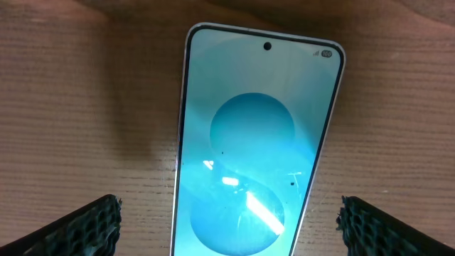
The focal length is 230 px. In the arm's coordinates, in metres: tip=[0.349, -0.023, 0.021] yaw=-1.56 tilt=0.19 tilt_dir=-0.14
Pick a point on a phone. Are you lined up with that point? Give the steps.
Phone: at (263, 75)
Going straight down, the gripper lands at: (226, 183)
Error right in the image ≈ 0.017 m
Error up in the image ≈ 0.054 m
Image right, in the arm's axes = (cos(yaw), sin(yaw)) = (cos(-1.56), sin(-1.56)) = (0.011, -1.000)
Image up, in the arm's axes = (-sin(yaw), cos(yaw)) = (1.000, 0.011)
Move = error right × image right + error up × image up = 0.017 × (0.011, -1.000) + 0.054 × (1.000, 0.011) = (0.054, -0.016) m
Target = tip + move = (0.349, -0.023) + (0.054, -0.016) = (0.403, -0.039) m
Distance to move = √(0.054² + (-0.016)²) = 0.056 m
Lined up (within 0.02 m)? 0.056 ≥ 0.02, so no
